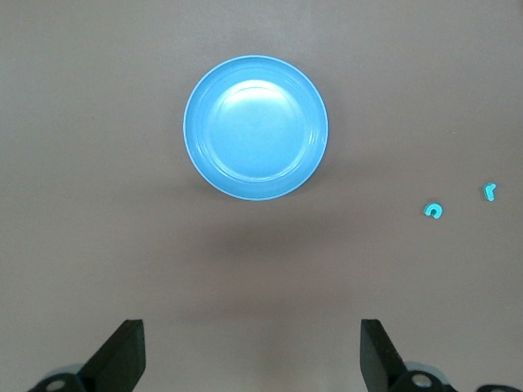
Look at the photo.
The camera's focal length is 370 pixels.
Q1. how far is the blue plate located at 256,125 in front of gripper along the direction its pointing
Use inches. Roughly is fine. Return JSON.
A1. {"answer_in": 14}

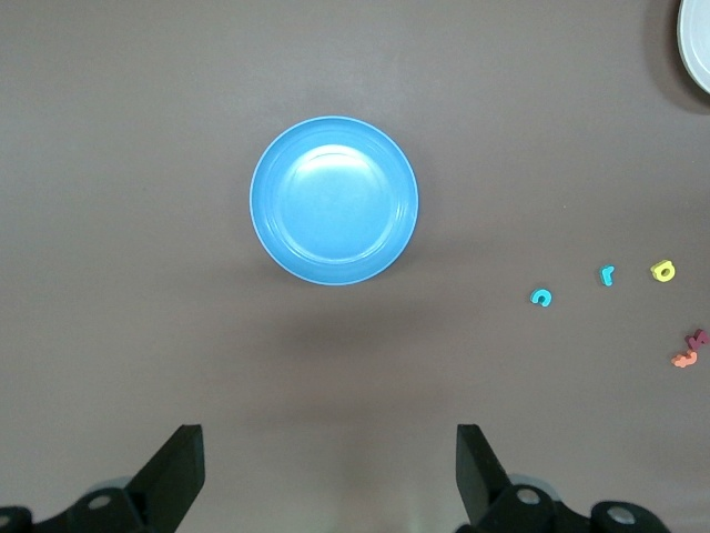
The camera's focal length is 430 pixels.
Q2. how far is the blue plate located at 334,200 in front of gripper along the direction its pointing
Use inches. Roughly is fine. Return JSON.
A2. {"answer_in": 15}

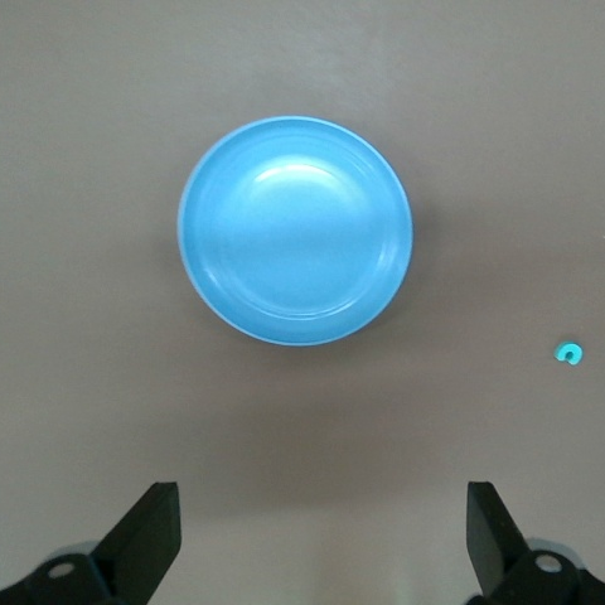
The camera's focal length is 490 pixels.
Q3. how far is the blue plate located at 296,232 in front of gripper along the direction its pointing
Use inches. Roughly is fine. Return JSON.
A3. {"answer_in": 11}

